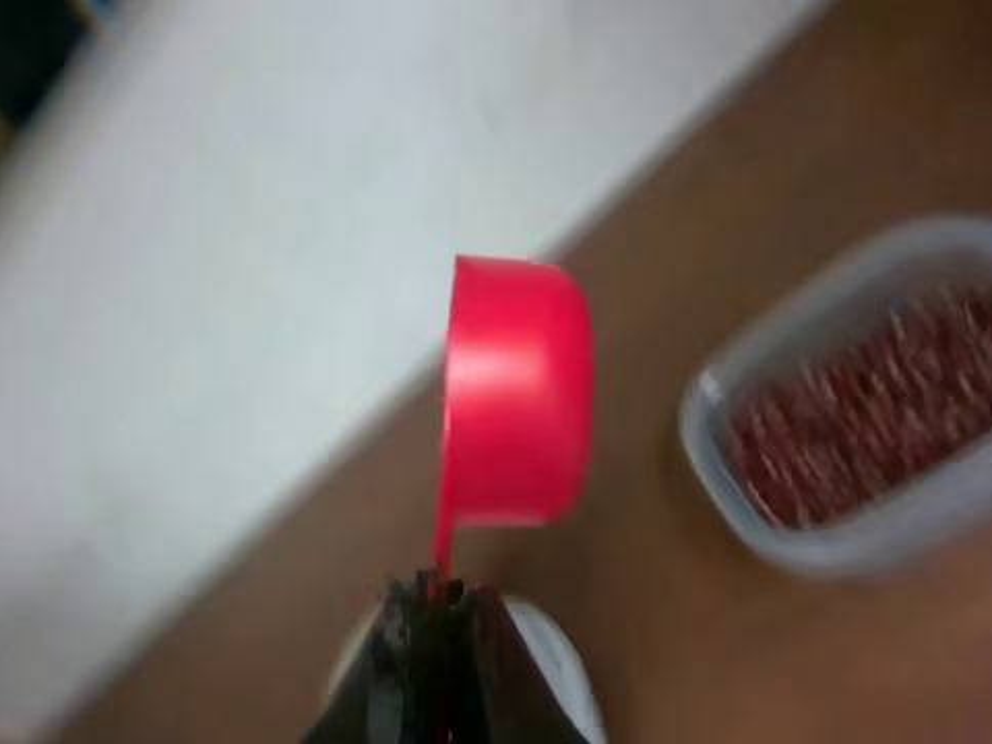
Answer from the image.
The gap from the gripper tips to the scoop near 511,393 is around 3.3 cm.
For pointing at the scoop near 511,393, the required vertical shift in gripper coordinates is up.
